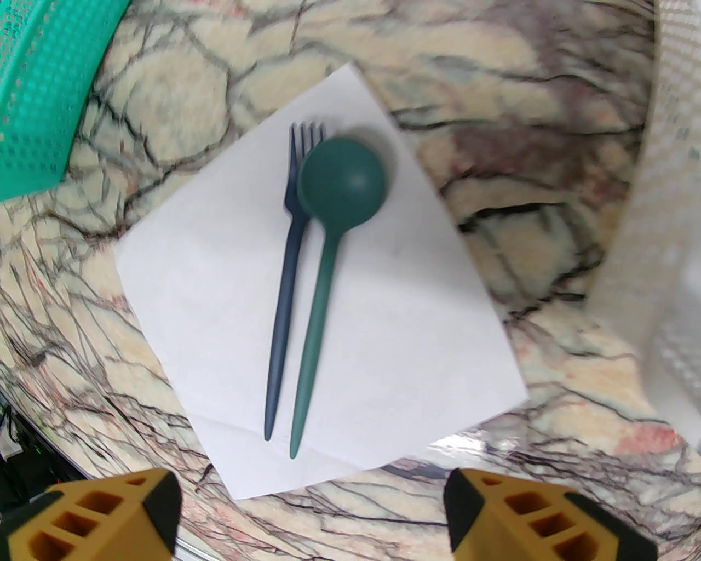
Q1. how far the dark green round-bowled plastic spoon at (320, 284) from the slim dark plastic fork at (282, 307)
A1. 24 millimeters

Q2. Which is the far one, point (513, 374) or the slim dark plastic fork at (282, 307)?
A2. the slim dark plastic fork at (282, 307)

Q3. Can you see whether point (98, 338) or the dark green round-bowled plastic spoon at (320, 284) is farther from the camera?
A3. point (98, 338)

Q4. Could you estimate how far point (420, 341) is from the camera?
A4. 173 millimeters

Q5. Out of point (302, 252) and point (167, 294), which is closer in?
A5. point (302, 252)

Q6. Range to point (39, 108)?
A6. 193 millimeters

